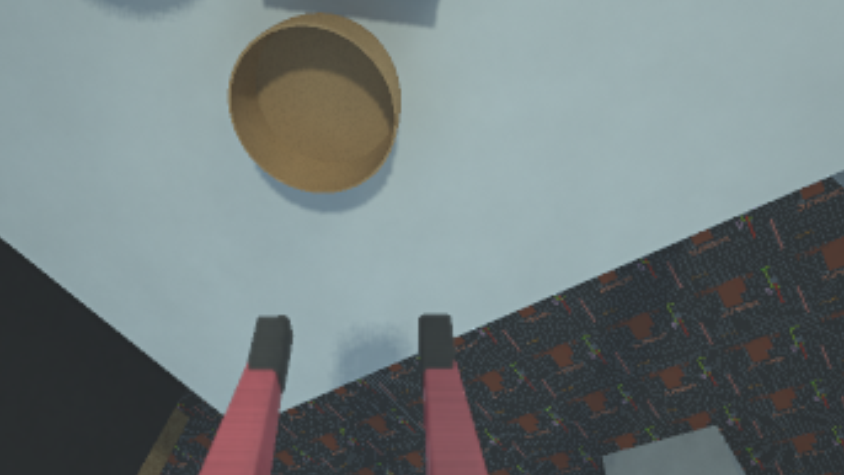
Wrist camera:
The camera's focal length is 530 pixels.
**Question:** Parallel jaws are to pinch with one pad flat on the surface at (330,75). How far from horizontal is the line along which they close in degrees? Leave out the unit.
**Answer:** 90

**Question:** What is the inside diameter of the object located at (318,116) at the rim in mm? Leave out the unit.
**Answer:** 92

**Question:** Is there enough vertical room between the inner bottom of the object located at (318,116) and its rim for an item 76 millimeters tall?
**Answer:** no

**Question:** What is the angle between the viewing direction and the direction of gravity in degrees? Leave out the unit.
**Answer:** 33

